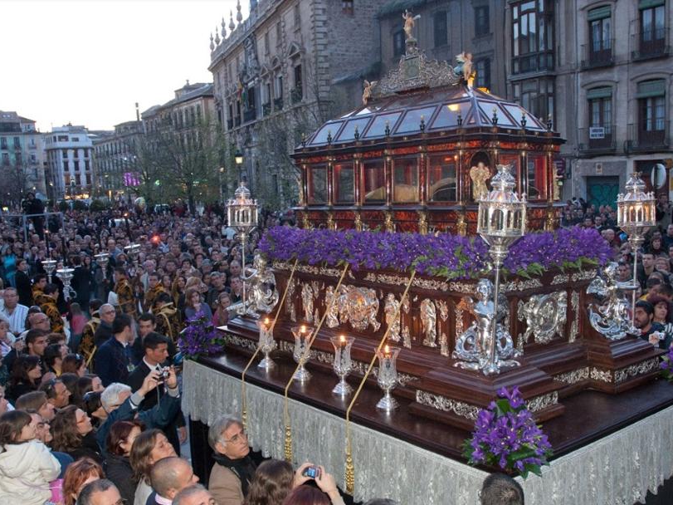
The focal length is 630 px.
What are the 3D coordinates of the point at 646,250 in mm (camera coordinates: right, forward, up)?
(7221, 14484, 48)

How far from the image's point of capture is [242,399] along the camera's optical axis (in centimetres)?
709

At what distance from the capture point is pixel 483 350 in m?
5.13

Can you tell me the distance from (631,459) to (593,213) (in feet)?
59.5

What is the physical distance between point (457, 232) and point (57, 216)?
2689 centimetres

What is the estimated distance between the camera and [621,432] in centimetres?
513

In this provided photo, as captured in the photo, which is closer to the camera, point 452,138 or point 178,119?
point 452,138

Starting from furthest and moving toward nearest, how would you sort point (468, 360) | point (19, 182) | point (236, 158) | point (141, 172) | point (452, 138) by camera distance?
point (19, 182)
point (141, 172)
point (236, 158)
point (452, 138)
point (468, 360)

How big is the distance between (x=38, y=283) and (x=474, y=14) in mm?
26190

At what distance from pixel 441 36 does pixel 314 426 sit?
2967cm

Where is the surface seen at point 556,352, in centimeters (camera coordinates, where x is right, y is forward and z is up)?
(213, 602, -97)

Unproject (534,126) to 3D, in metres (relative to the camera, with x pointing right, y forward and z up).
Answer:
(2.17, 6.85, 1.38)

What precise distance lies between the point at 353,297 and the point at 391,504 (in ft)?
12.7

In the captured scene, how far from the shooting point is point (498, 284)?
4.86m

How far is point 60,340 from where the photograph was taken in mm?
7511

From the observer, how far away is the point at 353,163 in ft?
25.3

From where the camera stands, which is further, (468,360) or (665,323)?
(665,323)

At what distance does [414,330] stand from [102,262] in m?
9.39

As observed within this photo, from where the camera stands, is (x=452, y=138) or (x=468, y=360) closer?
(x=468, y=360)

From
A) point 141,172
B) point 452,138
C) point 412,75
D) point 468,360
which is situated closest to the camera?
point 468,360

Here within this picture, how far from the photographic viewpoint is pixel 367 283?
6.67m

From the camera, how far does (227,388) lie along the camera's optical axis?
7.38 m

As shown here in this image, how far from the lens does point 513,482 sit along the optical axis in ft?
11.8
